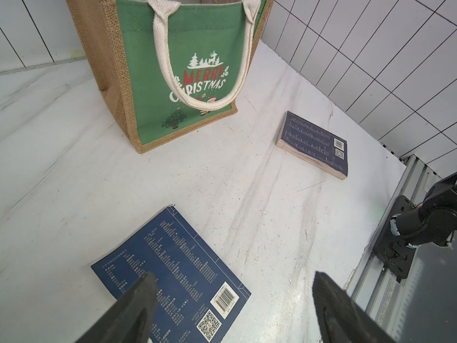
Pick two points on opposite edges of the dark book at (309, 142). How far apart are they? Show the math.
Physical size ≈ 18.4 cm
Edge pixels: (281, 127), (347, 162)
Size in the image = √((347 − 281)² + (162 − 127)²) = 75 px
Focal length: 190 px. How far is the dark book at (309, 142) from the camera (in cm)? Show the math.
Distance from the camera = focal length × physical size ÷ size in the image = 190 × 18.4 ÷ 75 = 46.6 cm
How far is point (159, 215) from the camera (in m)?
0.305
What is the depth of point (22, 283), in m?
0.234
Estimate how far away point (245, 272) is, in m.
0.308
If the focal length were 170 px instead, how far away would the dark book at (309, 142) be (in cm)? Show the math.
Distance from the camera = focal length × physical size ÷ size in the image = 170 × 18.4 ÷ 75 = 41.7 cm
